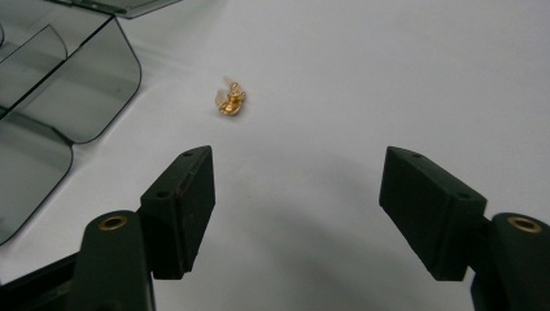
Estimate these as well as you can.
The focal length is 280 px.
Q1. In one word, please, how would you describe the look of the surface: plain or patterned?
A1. Plain

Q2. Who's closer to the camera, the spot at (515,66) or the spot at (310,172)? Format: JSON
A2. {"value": "spot at (310,172)"}

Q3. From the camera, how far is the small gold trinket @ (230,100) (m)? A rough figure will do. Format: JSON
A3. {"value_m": 0.16}

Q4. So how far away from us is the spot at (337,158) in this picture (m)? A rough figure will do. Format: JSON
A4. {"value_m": 0.15}

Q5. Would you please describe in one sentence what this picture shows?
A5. The open jaws of a black gripper are over a plain white surface, with a small shiny gold object lying ahead of them and a clear, smoky-tinted container at the upper left.

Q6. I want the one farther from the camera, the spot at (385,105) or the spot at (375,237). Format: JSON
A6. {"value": "spot at (385,105)"}

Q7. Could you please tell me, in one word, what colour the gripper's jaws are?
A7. Black

